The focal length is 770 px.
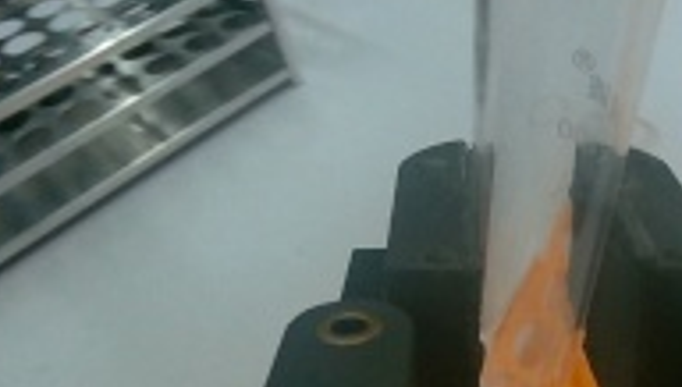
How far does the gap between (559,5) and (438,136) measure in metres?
0.321

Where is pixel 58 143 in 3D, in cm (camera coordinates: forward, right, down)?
(37.5, -12.5, -2.2)

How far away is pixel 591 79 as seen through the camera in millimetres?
67

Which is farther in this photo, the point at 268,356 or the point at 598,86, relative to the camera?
the point at 268,356

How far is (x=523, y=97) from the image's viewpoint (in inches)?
2.77

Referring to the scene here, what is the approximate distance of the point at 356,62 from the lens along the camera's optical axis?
447 millimetres

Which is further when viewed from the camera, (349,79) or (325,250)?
(349,79)

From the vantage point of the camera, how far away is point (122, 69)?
0.403 metres

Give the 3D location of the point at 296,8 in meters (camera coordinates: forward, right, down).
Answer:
(0.508, -0.026, -0.118)

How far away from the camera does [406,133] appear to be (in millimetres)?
390

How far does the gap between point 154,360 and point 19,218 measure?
0.109 m

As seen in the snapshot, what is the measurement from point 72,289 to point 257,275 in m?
0.085

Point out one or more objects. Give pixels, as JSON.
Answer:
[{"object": "clear test tube", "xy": [563, 126]}]

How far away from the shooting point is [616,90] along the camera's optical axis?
68 millimetres

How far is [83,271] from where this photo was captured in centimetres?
37.1

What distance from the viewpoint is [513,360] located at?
9.3 centimetres

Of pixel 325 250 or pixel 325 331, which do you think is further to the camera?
pixel 325 250

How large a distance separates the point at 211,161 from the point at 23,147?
0.276ft
